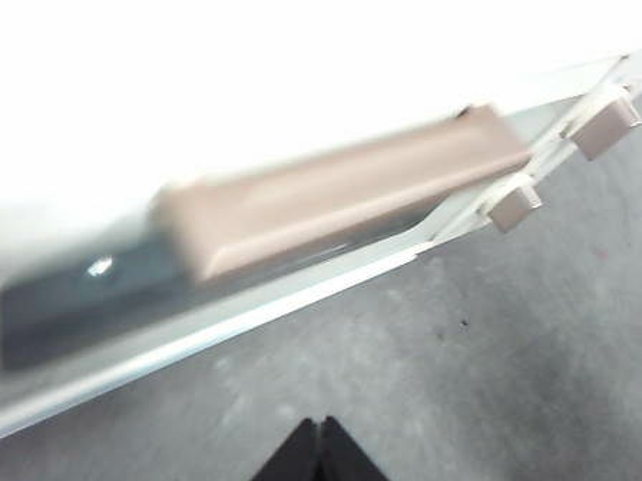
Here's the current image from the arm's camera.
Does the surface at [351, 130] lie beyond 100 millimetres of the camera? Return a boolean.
True

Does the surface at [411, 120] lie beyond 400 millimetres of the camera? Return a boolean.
False

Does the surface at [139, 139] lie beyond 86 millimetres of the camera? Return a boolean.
True

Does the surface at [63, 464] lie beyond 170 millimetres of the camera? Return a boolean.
True

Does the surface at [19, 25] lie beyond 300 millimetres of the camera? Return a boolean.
False

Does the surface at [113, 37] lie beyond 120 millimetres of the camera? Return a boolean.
True

